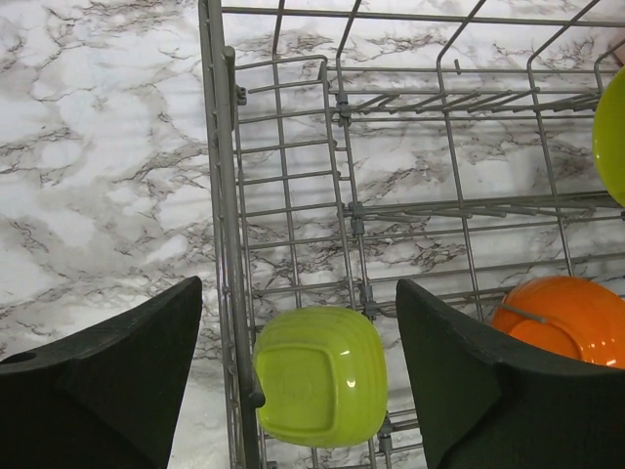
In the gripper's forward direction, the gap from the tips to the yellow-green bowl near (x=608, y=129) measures 182 millimetres.
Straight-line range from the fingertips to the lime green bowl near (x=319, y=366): 121 millimetres.
